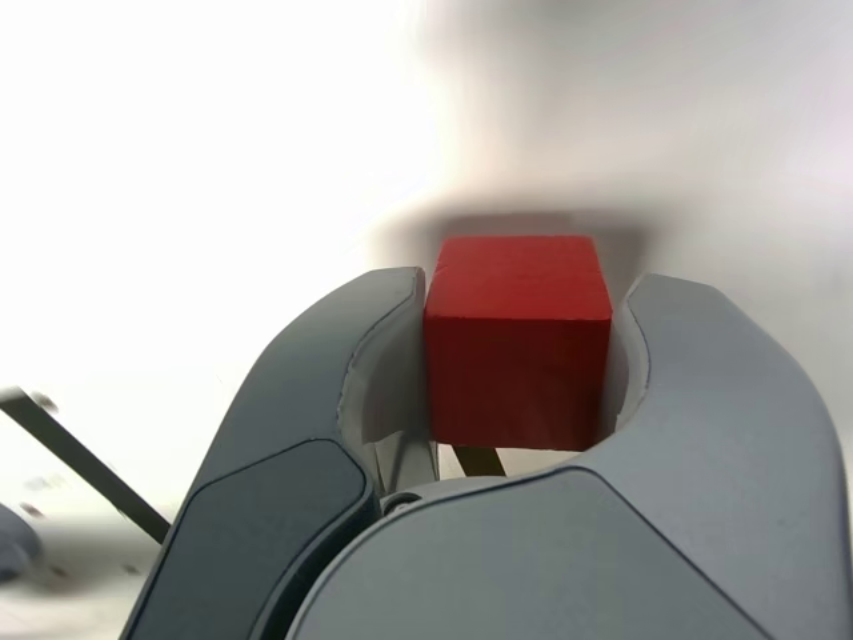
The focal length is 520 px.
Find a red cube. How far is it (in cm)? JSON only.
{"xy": [516, 314], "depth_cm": 10.5}
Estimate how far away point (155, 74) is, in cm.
14.4
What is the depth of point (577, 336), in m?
0.10
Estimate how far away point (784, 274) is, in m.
0.17
